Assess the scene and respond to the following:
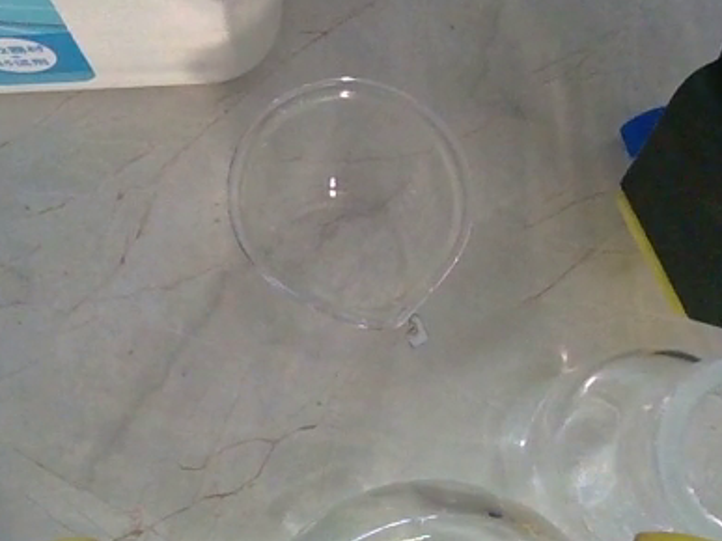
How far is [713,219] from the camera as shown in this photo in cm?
15.1

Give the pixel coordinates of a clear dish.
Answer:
[349,202]

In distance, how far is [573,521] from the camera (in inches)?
7.39

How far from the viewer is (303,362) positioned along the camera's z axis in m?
0.195

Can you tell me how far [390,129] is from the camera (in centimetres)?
21.3

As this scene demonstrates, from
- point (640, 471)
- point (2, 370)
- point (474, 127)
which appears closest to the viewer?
point (640, 471)

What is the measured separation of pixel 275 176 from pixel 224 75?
3.0cm

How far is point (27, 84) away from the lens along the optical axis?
0.193 m

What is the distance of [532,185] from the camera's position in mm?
213

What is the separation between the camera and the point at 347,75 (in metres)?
0.216

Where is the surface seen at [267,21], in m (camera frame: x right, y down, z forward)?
(-0.024, -0.064, 0.189)

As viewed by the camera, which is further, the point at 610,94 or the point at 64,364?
the point at 610,94

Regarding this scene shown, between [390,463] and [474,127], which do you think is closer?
[390,463]

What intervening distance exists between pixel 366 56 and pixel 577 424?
120 millimetres

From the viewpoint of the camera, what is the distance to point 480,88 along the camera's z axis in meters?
0.219

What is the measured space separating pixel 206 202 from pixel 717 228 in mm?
128

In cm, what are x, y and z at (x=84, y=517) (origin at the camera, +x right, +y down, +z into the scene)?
(-6.9, 6.2, 18.0)

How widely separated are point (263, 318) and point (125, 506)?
0.059 m
